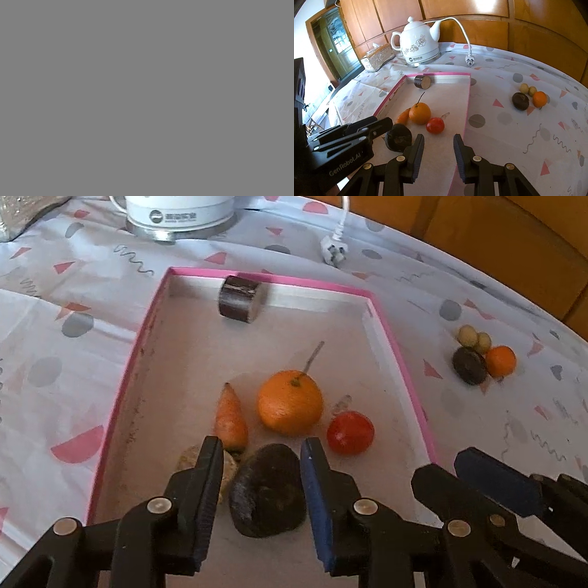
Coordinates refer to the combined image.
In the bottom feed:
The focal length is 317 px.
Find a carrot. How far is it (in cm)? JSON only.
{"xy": [231, 419], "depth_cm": 17.9}
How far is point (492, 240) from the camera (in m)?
0.388
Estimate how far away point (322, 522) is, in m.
0.075
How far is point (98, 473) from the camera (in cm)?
13.4
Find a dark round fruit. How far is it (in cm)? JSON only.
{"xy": [268, 491], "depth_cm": 13.8}
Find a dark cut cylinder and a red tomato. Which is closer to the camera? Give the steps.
Dark cut cylinder: pixel (242, 297), depth ~ 23.9 cm
Red tomato: pixel (350, 433), depth ~ 17.8 cm
Depths: 17.8 < 23.9
Closer to the camera: red tomato
